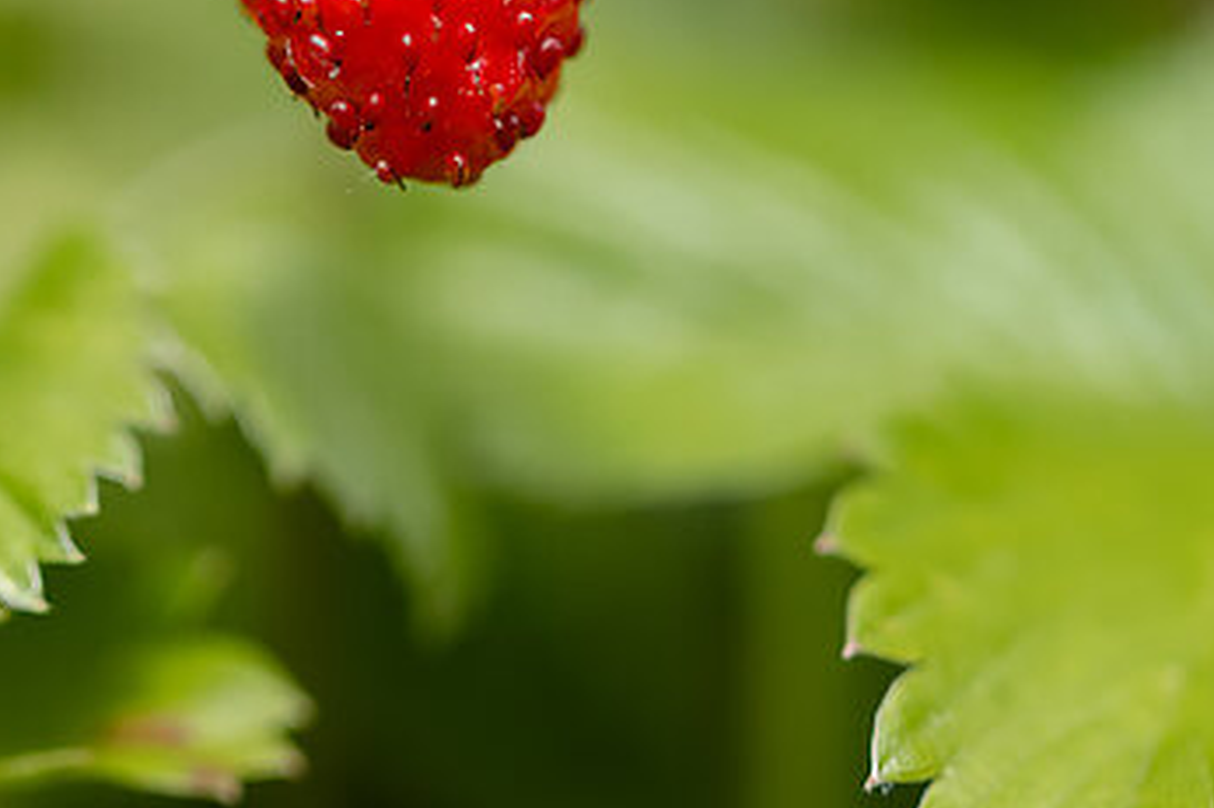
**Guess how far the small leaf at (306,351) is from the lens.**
0.139 m

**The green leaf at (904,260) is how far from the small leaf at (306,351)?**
0.025 m

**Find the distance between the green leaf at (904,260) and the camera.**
0.154 m

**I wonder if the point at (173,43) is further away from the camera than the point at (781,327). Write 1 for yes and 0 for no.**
1

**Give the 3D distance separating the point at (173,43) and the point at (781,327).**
0.056 m

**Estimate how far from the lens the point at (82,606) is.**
0.134 m

